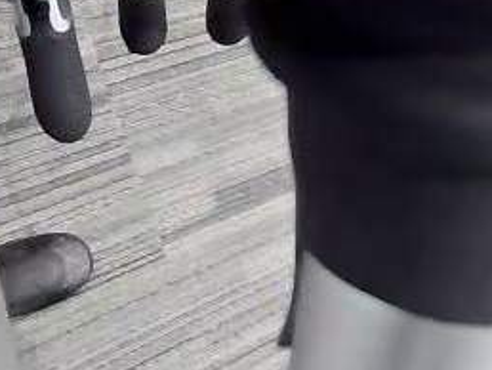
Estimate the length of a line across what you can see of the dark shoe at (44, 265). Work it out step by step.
Real size: about 6.8 cm
Endpoints: (36, 236), (55, 302)
Size in the image = sqrt((55 - 36)^2 + (302 - 236)^2) = 69 px
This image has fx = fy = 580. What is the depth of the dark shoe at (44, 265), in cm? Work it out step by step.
Depth = focal length * real size / size in the image = 580 * 6.8 / 69 = 57.2 cm
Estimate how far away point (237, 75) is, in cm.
68.3
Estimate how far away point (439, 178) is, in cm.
6.5
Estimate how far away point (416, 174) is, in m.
0.07
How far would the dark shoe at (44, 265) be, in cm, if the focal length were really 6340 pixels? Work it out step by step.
Depth = focal length * real size / size in the image = 6340 * 6.8 / 69 = 624.8 cm
